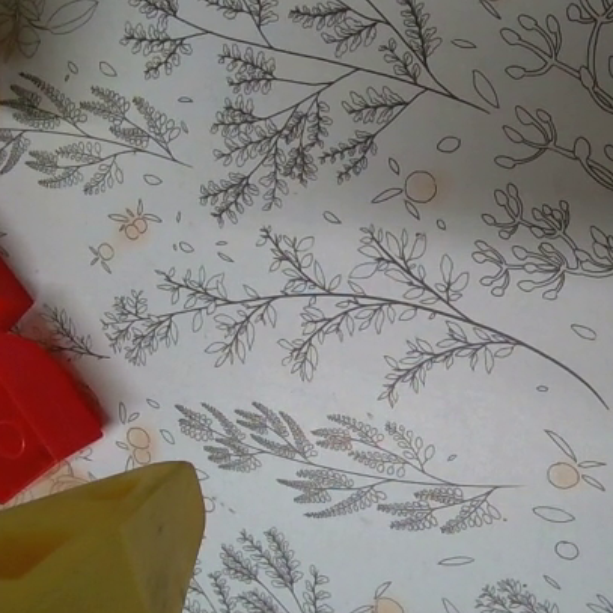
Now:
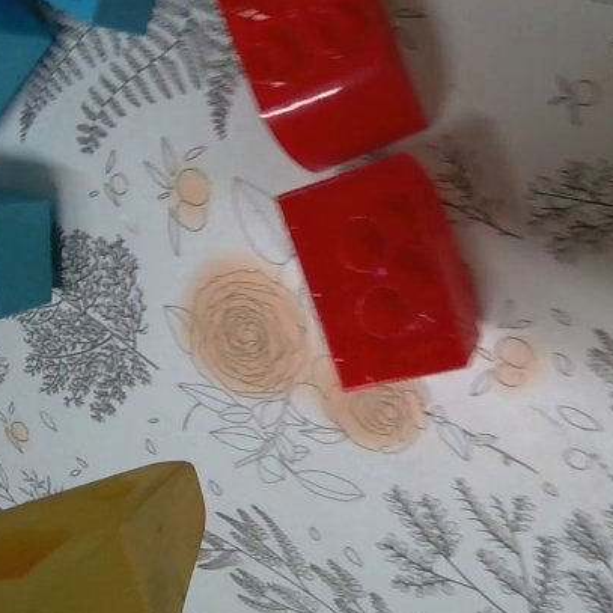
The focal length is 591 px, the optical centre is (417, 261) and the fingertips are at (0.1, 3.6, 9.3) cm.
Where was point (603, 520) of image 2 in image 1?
[240, 546]
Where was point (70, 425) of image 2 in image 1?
out of view
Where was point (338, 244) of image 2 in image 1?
out of view
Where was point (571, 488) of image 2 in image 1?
[212, 528]
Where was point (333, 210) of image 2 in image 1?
out of view
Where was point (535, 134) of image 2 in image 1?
[91, 287]
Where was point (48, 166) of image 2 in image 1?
out of view
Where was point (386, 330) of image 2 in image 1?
[14, 452]
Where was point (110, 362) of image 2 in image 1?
out of view
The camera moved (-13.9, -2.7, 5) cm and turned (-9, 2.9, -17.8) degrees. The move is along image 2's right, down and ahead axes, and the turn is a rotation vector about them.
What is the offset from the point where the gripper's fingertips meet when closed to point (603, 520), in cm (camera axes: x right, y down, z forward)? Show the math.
Match in image 1: (240, 546)
Lens distortion: small
Corrected for the turn = (240, 546) rotated by (9, -2.9, 17.8) degrees = (155, 376)
Shift in x = 155 − 603 = -448 px
Pixels from centre = 155 − 417 = -262 px
Depth = (focal length × move right − pixels from centre × move ahead) / shift = (591 × (-13.9) − (-262) × 5) / (-448) = (-8214.9 − (-1310)) / (-448) = -6904.9 / (-448) = 15.4 cm
Right of the camera = (x − centre x) × depth / focal length = (603 − 417) × 15.4 / 591 = 4.8 cm
Down from the camera = (y − centre y) × depth / focal length = (520 − 261) × 15.4 / 591 = 6.7 cm
Offset = (right, down, depth) − fingertips = (4.8, 6.7, 15.4) − (0.1, 3.6, 9.3) = (4.7, 3.1, 6.1) cm
If I closed now, would that point be between the fingertips? no
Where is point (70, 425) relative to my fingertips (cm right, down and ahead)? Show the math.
Match in image 1: out of view, so can't triangulate
Depth by eye ≈ 19.3 cm
Right of the camera ≈ -11.5 cm
Down from the camera ≈ 5.4 cm
Offset = (right, down, depth) − fingertips = (-11.5, 5.4, 19.3) − (0.1, 3.6, 9.3) = (-11.6, 1.8, 10.0) cm
If I closed now, would that point be between the fingertips? no
